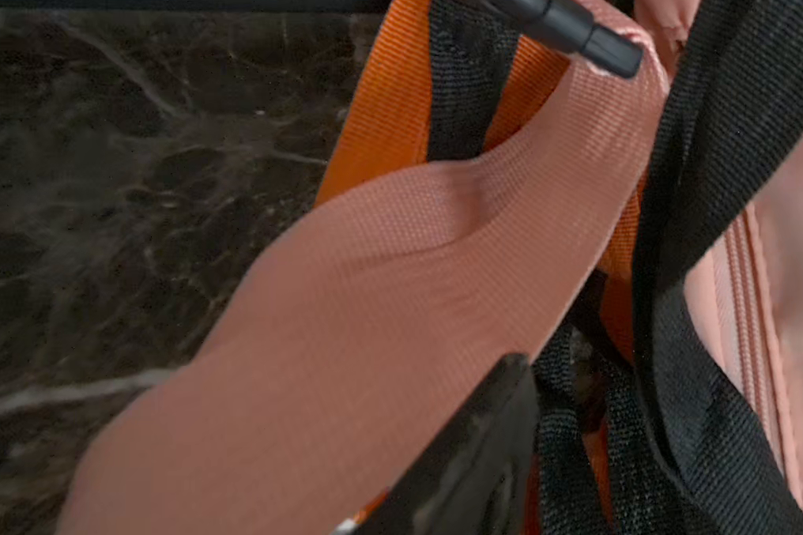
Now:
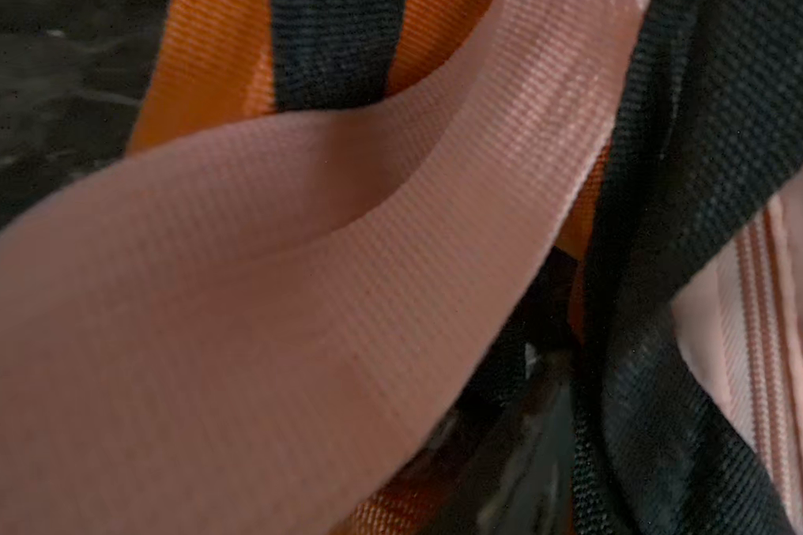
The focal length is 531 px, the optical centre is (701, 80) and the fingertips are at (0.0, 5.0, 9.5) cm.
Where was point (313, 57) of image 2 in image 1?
[450, 125]
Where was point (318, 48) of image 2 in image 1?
[453, 119]
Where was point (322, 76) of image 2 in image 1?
[453, 137]
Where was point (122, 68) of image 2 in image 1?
[300, 135]
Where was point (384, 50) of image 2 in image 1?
[487, 120]
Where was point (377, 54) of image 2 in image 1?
[483, 123]
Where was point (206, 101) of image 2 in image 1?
[374, 156]
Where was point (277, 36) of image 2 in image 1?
[432, 113]
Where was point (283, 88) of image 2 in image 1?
[432, 146]
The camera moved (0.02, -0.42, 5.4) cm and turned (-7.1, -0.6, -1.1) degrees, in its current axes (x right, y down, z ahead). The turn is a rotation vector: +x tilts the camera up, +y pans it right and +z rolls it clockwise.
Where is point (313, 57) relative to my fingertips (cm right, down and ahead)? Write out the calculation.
Match in image 1: (450, 125)
Lens distortion: small
Without the rotation = (450, 125) rotated by (7.1, 0.6, 1.1) degrees = (457, 54)
Shift in x = 457 - 313 = 144 px
Pixels from centre = 457 - 701 = -244 px
Depth = (focal length * move right - pixels from centre * move ahead) / shift = (531 * 0.02 - (-244) * 5.4) / 144 = (10.62 - (-1317.6)) / 144 = 1328.22 / 144 = 9.2 cm
Right of the camera = (x - centre x) * depth / focal length = (313 - 701) * 9.2 / 531 = -6.7 cm
Down from the camera = (y - centre y) * depth / focal length = (57 - 80) * 9.2 / 531 = -0.4 cm
From the fingertips = (right, down, depth) - fingertips = (-6.7, -0.4, 9.2) - (0.0, 5.0, 9.5) = (-6.7, -5.4, -0.3) cm
Between the fingers? no
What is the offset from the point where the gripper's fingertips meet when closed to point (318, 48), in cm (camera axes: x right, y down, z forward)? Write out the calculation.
Match in image 1: (453, 119)
Lens distortion: small
Without the rotation = (453, 119) rotated by (7.1, 0.6, 1.1) degrees = (460, 48)
Shift in x = 460 - 318 = 142 px
Pixels from centre = 460 - 701 = -241 px
Depth = (focal length * move right - pixels from centre * move ahead) / shift = (531 * 0.02 - (-241) * 5.4) / 142 = (10.62 - (-1301.4)) / 142 = 1312.02 / 142 = 9.2 cm
Right of the camera = (x - centre x) * depth / focal length = (318 - 701) * 9.2 / 531 = -6.6 cm
Down from the camera = (y - centre y) * depth / focal length = (48 - 80) * 9.2 / 531 = -0.6 cm
From the fingertips = (right, down, depth) - fingertips = (-6.6, -0.6, 9.2) - (0.0, 5.0, 9.5) = (-6.6, -5.6, -0.3) cm
Between the fingers? no
